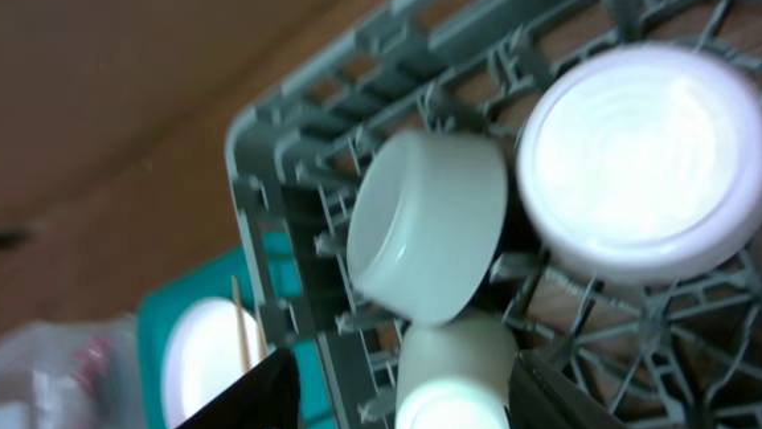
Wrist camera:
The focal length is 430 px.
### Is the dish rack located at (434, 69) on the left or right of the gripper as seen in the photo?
Right.

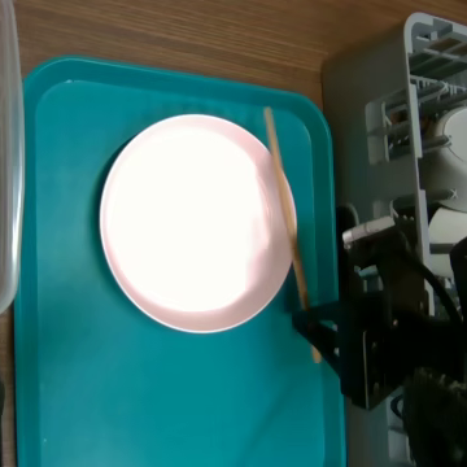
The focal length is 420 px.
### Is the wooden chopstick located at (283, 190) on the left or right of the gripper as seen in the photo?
Right.

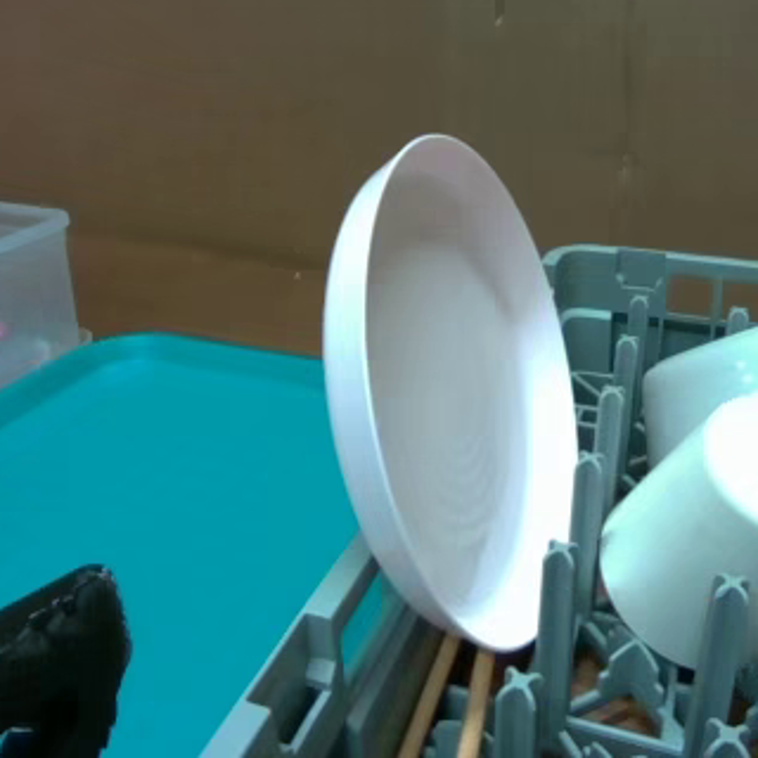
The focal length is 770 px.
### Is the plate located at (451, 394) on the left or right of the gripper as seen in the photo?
Left.

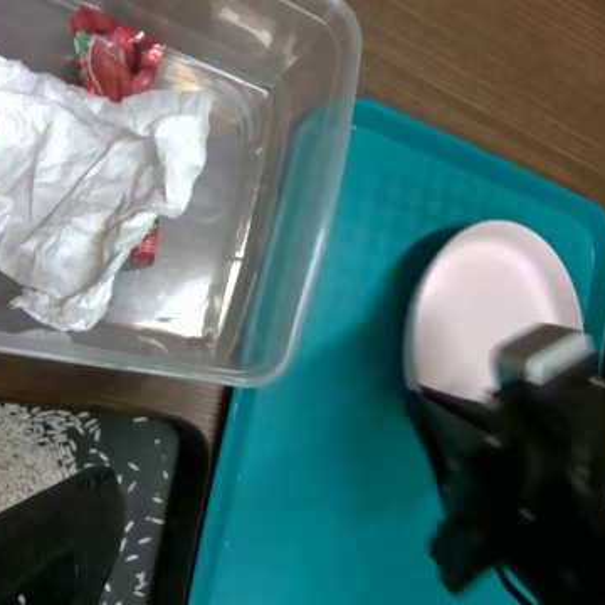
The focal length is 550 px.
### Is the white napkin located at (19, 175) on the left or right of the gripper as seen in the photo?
Left.

